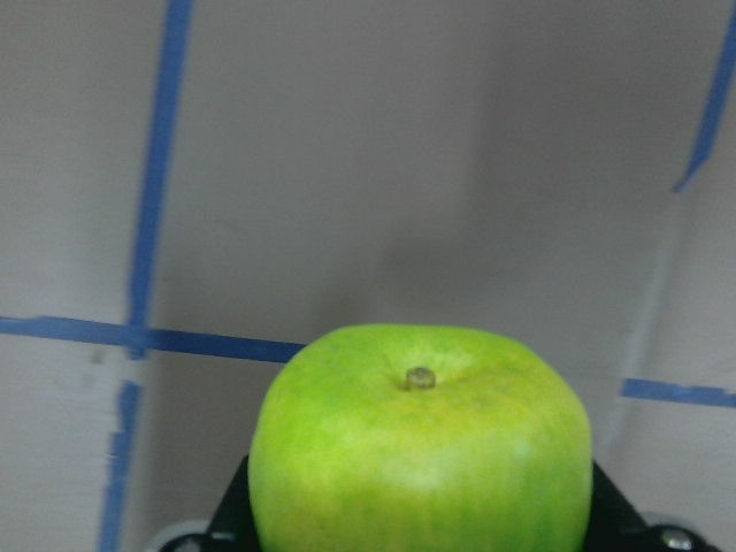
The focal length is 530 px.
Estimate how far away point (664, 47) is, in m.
0.238
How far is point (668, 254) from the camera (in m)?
0.255
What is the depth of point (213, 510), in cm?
25.8
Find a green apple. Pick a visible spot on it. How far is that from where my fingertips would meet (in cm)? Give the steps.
Where the fingertips would meet: at (412, 469), depth ≈ 16.0 cm
Green apple: at (420, 450), depth ≈ 13.1 cm
Ahead = object depth − fingertip depth = 13.1 − 16.0 = -2.9 cm
Right of the fingertips ≈ 0.0 cm
Down from the fingertips ≈ -1.5 cm
Distance = √(ahead² + right² + down²) = √((-2.9)² + 0.0² + (-1.5)²) = 3.3 cm
